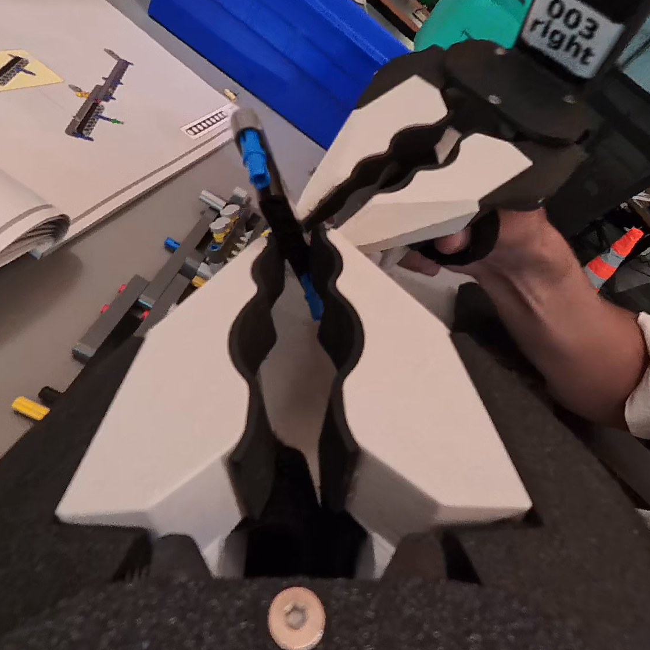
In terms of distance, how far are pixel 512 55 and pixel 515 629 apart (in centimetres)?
24.5

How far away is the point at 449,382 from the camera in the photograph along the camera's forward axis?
0.09 meters

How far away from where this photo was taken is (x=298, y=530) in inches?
7.92

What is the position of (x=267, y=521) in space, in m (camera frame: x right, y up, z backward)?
(-0.024, -0.079, -0.195)

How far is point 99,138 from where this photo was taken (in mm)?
270

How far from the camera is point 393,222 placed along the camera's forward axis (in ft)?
0.54

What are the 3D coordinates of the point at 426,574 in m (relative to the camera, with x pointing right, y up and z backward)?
(0.012, -0.030, -0.059)

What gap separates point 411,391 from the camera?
8.5cm

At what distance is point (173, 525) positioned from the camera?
0.06 metres

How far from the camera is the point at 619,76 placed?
1.23 metres

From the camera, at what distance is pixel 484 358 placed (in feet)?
0.30

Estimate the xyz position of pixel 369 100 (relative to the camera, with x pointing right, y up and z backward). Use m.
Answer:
(0.018, 0.093, -0.188)

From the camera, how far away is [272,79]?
0.45 meters
